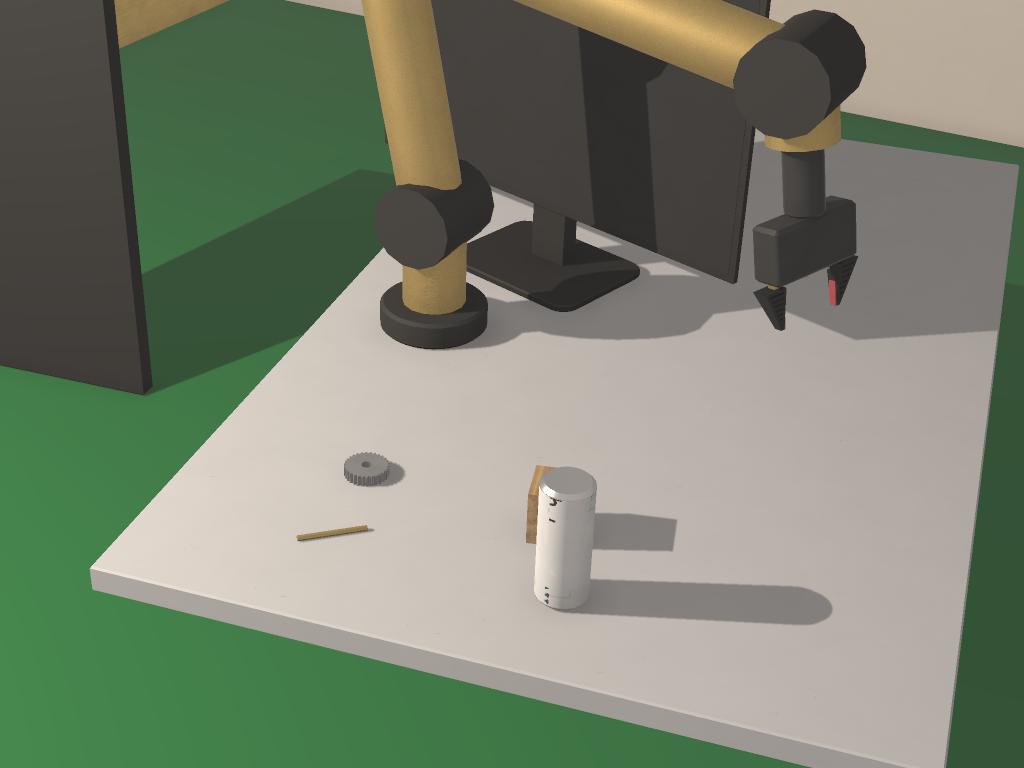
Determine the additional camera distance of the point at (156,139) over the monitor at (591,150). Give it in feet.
7
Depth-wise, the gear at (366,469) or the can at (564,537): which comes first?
can
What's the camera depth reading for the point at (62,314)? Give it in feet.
10
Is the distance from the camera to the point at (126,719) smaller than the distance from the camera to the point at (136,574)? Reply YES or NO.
NO
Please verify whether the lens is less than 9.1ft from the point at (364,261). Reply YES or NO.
NO
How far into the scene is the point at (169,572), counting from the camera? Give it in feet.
5
